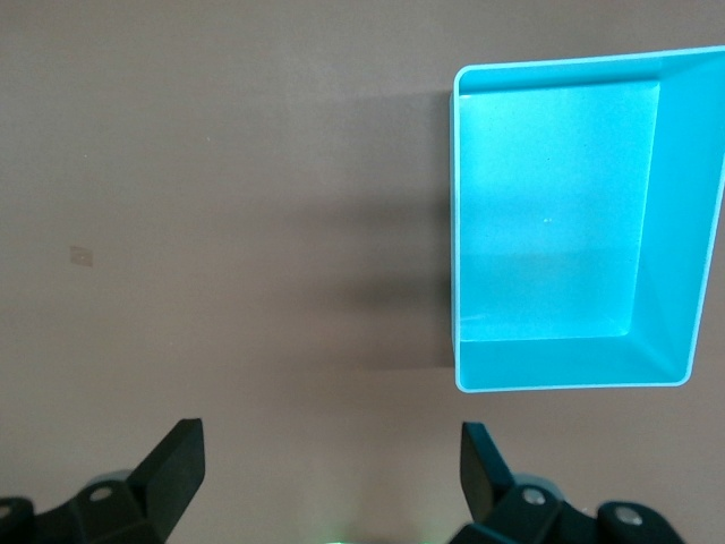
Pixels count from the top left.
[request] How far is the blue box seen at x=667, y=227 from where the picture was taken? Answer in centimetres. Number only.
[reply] 46.4
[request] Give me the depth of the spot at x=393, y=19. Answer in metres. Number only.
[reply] 0.455
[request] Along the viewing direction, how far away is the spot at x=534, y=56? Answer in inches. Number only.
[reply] 18.1
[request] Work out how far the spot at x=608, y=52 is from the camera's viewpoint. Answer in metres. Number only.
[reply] 0.454
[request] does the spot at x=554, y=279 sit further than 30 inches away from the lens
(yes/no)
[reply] No.
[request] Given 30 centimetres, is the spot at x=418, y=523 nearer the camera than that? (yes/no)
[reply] No.
